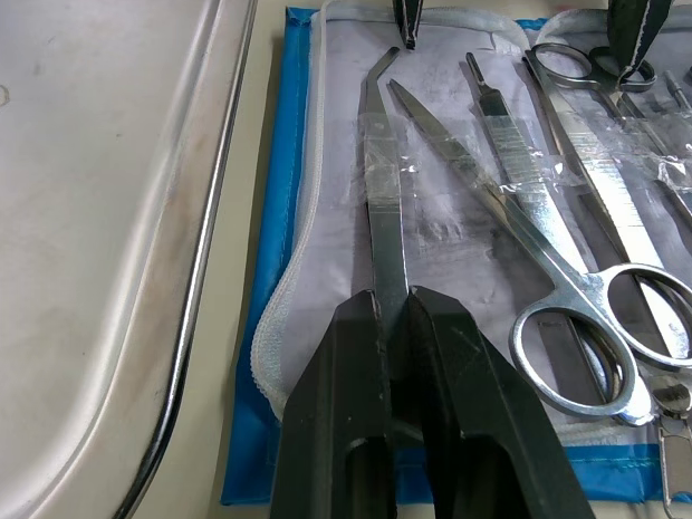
**From the camera's viewpoint, is the spot at (479, 12) closer in than the spot at (253, 192)?
[A] Yes
[B] No**
[B]

**Estimate the distance that separates the spot at (490, 96) and the spot at (479, 12).
[A] 0.9 inches
[B] 0.2 inches
[C] 1.9 inches
[D] 0.4 inches**
[C]

**What distance is there between the spot at (44, 155) and the spot at (253, 192)?
[A] 6.1 inches
[B] 3.1 inches
[C] 1.6 inches
[D] 11.9 inches**
[B]

**What's the camera's distance to the spot at (490, 96)?
[A] 3.5 inches
[B] 5.8 inches**
[B]

**Based on this photo, what's the distance between the spot at (263, 211) and the spot at (68, 238)?
[A] 2.3 inches
[B] 0.5 inches
[C] 1.1 inches**
[A]

**Between the spot at (44, 155) and the spot at (263, 211), what's closest to the camera?
[A] the spot at (44, 155)
[B] the spot at (263, 211)**
[B]

